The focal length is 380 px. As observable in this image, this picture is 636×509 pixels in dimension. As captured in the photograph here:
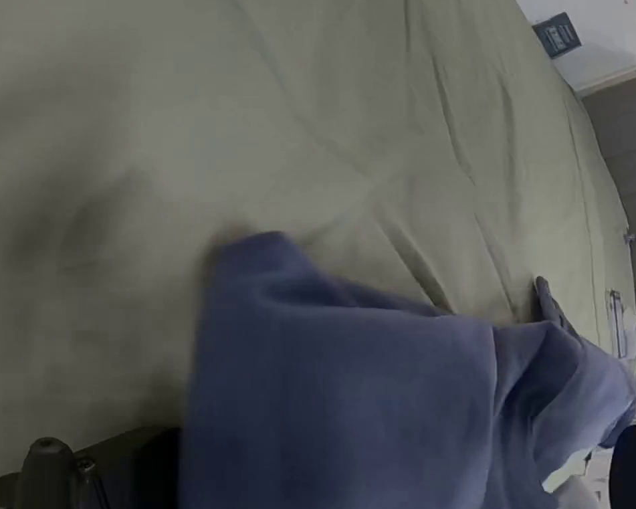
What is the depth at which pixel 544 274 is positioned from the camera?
0.329 metres

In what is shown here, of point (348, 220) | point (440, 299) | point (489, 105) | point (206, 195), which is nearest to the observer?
point (206, 195)

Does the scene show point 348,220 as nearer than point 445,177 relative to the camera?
Yes

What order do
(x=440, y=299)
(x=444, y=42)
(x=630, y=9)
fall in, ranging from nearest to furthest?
(x=440, y=299), (x=444, y=42), (x=630, y=9)

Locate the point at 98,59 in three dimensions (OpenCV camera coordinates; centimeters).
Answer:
(-7.0, -5.6, 9.6)

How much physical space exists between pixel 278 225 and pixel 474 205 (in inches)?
6.51

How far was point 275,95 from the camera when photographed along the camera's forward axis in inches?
5.58

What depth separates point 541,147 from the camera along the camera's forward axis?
1.451ft

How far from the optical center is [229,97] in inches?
5.00

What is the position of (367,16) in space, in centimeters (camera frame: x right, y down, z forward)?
(2.3, -14.4, 20.1)

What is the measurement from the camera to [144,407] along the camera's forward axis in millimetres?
89

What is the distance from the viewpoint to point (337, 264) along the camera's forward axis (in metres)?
0.146

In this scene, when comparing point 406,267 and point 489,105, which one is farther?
point 489,105

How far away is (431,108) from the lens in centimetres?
23.1

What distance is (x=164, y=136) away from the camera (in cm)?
10.8

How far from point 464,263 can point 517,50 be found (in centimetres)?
50.8

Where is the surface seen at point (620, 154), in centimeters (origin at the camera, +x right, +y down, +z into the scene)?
(95.5, -33.1, 92.0)

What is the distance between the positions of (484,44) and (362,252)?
35.6cm

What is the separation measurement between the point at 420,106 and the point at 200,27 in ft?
0.479

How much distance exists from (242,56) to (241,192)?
0.184 feet

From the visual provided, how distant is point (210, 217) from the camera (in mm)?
115

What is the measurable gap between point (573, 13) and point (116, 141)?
1380 mm
